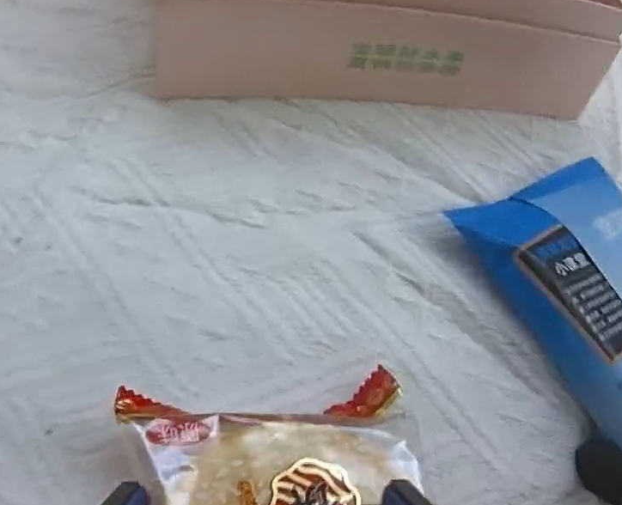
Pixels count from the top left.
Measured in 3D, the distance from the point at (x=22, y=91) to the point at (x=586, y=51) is 24.6cm.
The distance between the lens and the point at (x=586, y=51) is 26.0cm.
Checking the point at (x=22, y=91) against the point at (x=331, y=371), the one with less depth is the point at (x=331, y=371).
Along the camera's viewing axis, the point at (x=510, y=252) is 21.6cm out.
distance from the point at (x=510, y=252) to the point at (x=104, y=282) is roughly 13.9cm
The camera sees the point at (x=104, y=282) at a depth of 20.4cm.
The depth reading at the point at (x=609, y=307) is 20.7cm.
